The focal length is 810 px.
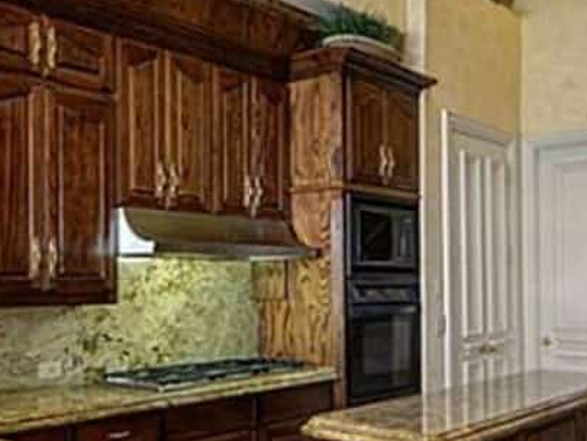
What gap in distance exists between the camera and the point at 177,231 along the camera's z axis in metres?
3.72

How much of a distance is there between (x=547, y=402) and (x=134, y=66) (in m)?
2.28

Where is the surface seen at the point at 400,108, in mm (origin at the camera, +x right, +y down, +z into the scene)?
(638, -667, 4951)

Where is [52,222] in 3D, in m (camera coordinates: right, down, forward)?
(-0.98, 0.01, 3.26)

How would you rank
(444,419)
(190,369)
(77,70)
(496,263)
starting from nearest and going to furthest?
(444,419) → (77,70) → (190,369) → (496,263)

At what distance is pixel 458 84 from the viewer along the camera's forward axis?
5502 millimetres

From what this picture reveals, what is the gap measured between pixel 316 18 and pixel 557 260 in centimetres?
271

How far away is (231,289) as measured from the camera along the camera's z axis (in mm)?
4550

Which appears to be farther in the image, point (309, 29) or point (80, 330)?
point (309, 29)

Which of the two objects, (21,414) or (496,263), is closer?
(21,414)

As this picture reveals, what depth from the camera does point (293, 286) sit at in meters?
4.54

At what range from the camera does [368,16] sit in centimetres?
473

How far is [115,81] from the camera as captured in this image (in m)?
3.59

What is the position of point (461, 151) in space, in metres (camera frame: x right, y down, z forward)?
(1.13, -0.45, 5.55)

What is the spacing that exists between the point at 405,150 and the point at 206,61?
1.46 metres

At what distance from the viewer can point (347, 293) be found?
172 inches

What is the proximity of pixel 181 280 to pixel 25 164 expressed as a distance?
133cm

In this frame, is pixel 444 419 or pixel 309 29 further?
pixel 309 29

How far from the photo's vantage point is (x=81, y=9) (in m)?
3.46

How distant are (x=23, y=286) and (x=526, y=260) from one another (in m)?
4.17

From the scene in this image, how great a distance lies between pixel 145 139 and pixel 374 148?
149 cm

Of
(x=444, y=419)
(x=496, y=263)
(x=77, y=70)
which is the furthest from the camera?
(x=496, y=263)

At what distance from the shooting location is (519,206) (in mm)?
6251
